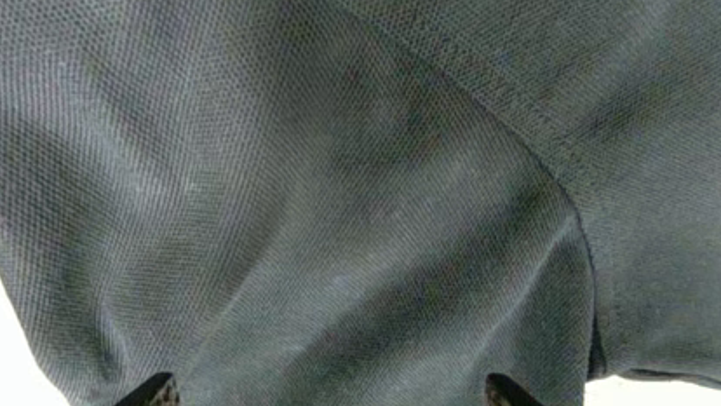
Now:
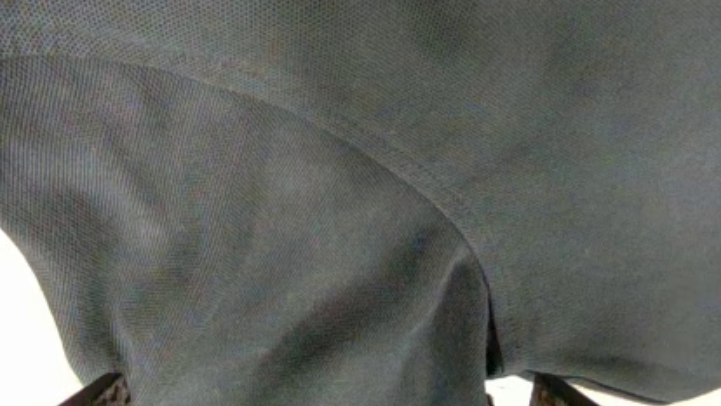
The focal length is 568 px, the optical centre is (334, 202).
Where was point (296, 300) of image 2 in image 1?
[345, 286]
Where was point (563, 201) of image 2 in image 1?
[706, 157]
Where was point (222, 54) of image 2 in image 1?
out of view
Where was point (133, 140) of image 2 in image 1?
[121, 52]
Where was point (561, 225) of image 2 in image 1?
[698, 190]
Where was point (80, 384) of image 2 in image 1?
[59, 392]
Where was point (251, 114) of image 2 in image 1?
[299, 16]
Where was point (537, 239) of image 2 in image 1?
[664, 209]
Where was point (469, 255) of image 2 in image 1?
[575, 228]
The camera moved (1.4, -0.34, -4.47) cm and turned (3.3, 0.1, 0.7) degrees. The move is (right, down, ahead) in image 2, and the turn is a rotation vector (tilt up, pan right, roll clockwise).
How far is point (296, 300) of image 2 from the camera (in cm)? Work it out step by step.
Same point in image 1: (345, 286)
Lens distortion: small
Corrected for the turn = (345, 286) rotated by (-3.3, -0.1, -0.7) degrees = (345, 320)
Shift in x = 345 − 296 = 49 px
Pixels from centre = 345 − 334 = 11 px
Depth = (focal length × move right − pixels from centre × move ahead) ÷ shift = (568 × 1.4 − 11 × (-4.47)) ÷ 49 = (795.2 − (-49.17)) ÷ 49 = 844.37 ÷ 49 = 17.2 cm
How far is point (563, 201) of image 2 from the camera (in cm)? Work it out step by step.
Same point in image 1: (706, 157)
Lens distortion: small
Corrected for the turn = (706, 157) rotated by (-3.3, -0.1, -0.7) degrees = (703, 185)
Shift in x = 703 − 563 = 140 px
Pixels from centre = 703 − 334 = 369 px
Depth = (focal length × move right − pixels from centre × move ahead) ÷ shift = (568 × 1.4 − 369 × (-4.47)) ÷ 140 = (795.2 − (-1649.43)) ÷ 140 = 2444.63 ÷ 140 = 17.5 cm
